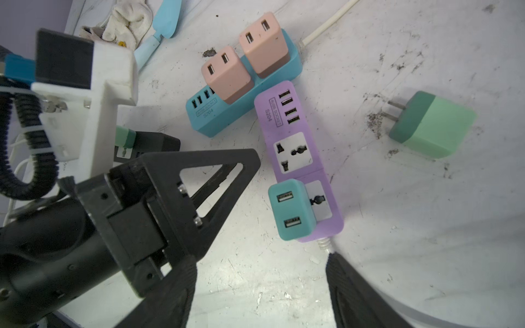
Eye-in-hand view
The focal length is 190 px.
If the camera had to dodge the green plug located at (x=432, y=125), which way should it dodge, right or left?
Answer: Left
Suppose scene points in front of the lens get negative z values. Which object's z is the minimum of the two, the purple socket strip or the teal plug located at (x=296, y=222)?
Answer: The purple socket strip
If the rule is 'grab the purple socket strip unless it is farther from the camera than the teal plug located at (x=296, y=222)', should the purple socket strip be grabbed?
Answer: No
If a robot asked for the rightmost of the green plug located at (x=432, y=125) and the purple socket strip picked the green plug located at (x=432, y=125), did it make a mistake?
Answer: No
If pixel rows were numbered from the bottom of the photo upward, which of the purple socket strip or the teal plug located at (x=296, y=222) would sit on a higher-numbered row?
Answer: The purple socket strip
